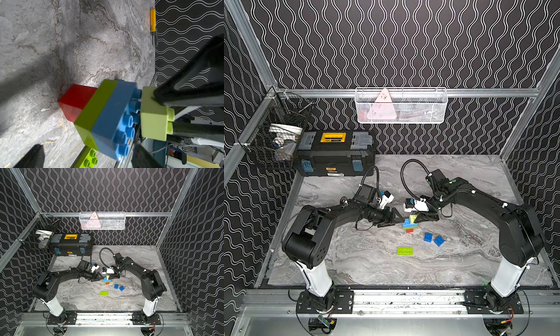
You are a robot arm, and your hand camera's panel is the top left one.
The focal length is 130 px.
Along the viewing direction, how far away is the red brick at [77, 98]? 13.7 centimetres
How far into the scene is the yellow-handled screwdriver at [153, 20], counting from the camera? 49.9 centimetres
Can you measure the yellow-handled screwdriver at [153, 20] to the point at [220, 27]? 25.6 centimetres
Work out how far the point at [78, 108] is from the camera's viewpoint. 12.6 centimetres
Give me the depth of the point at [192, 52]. 62.8 centimetres
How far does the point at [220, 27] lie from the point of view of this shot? 55.3 centimetres
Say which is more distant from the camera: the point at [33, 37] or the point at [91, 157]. the point at [91, 157]
